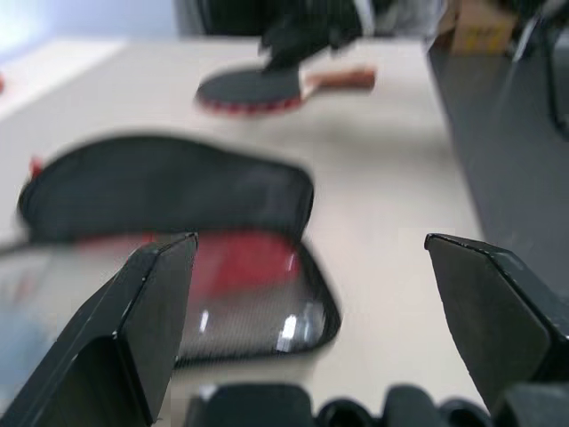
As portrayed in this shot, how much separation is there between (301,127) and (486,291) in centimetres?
36.2

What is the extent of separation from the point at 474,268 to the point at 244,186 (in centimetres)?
26.0

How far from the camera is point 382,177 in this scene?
1.110ft

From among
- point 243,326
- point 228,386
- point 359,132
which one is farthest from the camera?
point 359,132

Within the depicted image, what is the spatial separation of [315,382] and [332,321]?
1.45 inches

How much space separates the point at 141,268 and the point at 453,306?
3.01 inches

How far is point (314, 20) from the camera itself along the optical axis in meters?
0.328

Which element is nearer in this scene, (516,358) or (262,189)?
(516,358)

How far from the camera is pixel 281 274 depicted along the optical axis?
245 millimetres

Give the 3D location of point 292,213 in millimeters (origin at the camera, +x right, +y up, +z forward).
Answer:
(6, 2, 294)

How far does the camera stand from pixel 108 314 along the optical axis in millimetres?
62

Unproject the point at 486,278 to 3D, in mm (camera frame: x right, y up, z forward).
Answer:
(44, -14, 75)

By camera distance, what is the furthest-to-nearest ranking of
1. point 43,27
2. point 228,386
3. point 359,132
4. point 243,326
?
1. point 43,27
2. point 359,132
3. point 243,326
4. point 228,386

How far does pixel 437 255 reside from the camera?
3.96 inches

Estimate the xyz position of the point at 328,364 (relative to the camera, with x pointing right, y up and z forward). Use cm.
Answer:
(2.6, -8.8, 20.5)

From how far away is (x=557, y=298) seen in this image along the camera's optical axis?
0.065 meters

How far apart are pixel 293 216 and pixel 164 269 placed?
217mm

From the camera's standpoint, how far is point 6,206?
327mm

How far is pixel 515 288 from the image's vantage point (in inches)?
2.64

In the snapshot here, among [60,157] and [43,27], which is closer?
[60,157]

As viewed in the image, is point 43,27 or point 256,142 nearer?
point 256,142

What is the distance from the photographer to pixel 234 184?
32.9cm

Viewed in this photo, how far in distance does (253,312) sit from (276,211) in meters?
0.098
